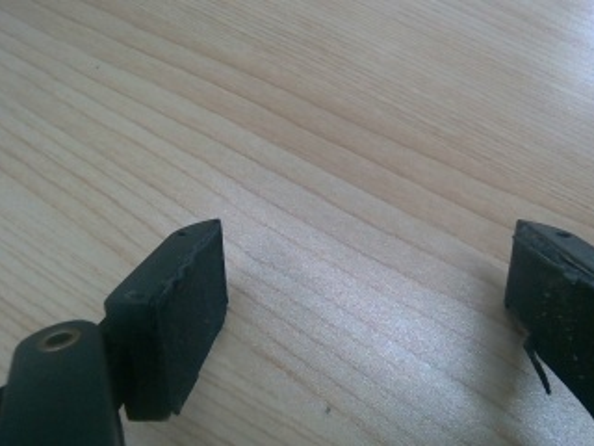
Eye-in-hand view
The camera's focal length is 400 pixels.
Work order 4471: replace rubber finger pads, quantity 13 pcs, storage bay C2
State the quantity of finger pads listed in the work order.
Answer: 13 pcs
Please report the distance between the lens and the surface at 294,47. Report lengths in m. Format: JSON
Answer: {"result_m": 0.154}
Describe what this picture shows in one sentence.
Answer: A close view of a light, wood-grained surface with nothing resting on it, with the dark jaws of a gripper reaching in from the lower left and right edges.
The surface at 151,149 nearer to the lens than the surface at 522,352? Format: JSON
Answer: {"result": false}
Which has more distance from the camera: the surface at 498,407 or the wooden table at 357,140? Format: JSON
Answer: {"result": "wooden table at 357,140"}
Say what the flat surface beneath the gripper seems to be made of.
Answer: It seems to be made of light-coloured wood or a wood-look laminate.
